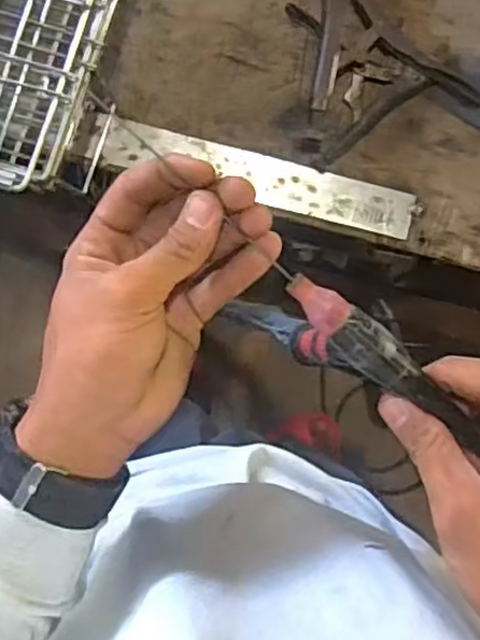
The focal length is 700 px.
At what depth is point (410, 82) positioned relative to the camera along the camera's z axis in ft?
2.080

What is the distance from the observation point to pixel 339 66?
0.641m

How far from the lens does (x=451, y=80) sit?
63.2 centimetres

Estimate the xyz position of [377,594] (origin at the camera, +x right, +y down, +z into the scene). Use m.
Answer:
(0.059, 0.113, 0.325)

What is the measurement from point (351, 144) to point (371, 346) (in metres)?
0.378

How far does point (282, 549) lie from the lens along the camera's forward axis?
35.4 cm

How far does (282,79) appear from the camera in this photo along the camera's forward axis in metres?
0.649

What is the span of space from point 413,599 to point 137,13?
53.9 centimetres

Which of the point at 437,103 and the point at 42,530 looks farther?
the point at 437,103

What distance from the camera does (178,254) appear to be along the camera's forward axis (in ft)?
1.012

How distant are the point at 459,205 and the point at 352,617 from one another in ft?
1.452

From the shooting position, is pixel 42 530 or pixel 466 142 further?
pixel 466 142

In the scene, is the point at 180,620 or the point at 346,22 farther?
the point at 346,22

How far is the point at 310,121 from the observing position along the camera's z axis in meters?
0.654

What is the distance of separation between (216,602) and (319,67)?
1.617 ft

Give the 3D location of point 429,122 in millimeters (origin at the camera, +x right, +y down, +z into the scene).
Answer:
(180, -190, 641)

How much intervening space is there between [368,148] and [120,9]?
27.2cm

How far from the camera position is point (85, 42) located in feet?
1.774

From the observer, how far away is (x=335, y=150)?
0.658 m

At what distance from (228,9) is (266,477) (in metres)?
0.435

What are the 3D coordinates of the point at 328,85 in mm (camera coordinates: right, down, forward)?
(85, -228, 647)
